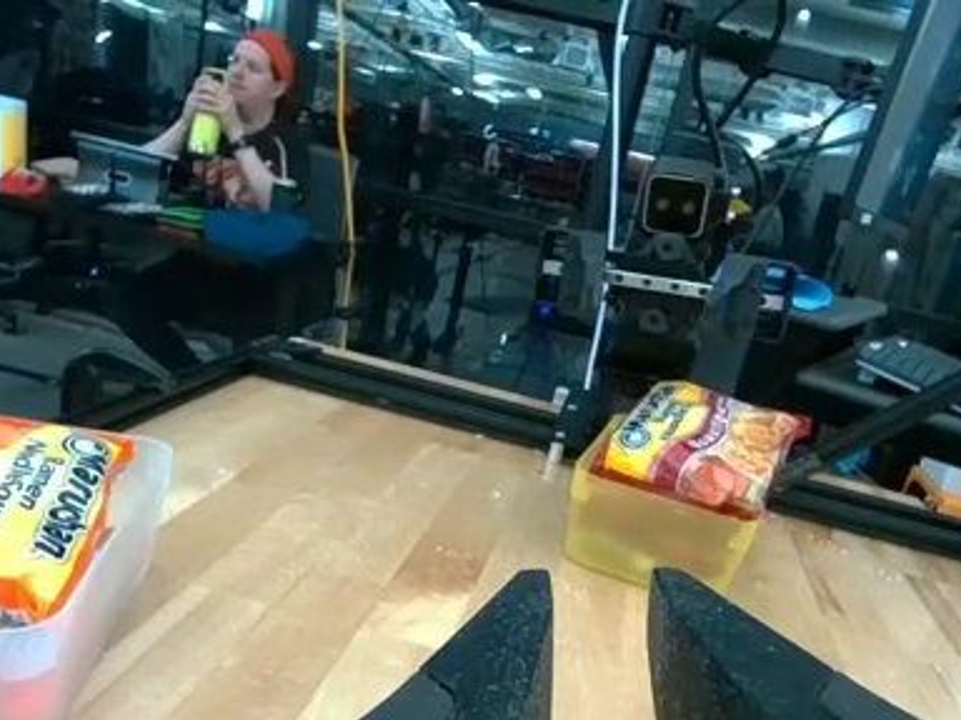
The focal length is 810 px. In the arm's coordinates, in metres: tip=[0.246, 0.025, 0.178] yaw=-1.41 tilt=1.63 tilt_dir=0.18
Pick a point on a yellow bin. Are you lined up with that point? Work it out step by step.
Yellow bin: at (664, 531)
Going straight down, the gripper lands: below the image
Error right in the image: about 0.117 m
Error up in the image: about 0.401 m
Image right, in the arm's axes = (cos(yaw), sin(yaw)) = (cos(-1.41), sin(-1.41)) = (0.160, -0.987)
Image up, in the arm's axes = (-sin(yaw), cos(yaw)) = (0.987, 0.160)
Move = error right * image right + error up * image up = 0.117 * (0.160, -0.987) + 0.401 * (0.987, 0.160) = (0.415, -0.051) m
New position = tip + move = (0.246, 0.025) + (0.415, -0.051) = (0.661, -0.026) m
Length of the move = sqrt(0.415^2 + (-0.051)^2) = 0.418 m
Lined up (within 0.02 m)? 0.418 >= 0.02, so no
